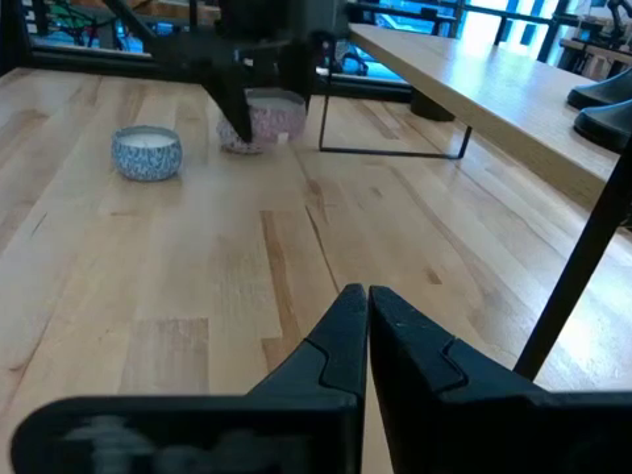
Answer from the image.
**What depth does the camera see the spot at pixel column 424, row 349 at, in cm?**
7.1cm

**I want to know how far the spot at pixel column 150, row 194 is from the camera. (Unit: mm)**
384mm

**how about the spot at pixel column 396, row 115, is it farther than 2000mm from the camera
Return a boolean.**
false

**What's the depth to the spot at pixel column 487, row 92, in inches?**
9.5in

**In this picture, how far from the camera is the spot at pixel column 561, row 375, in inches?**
10.2in

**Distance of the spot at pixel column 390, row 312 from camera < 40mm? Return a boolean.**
false

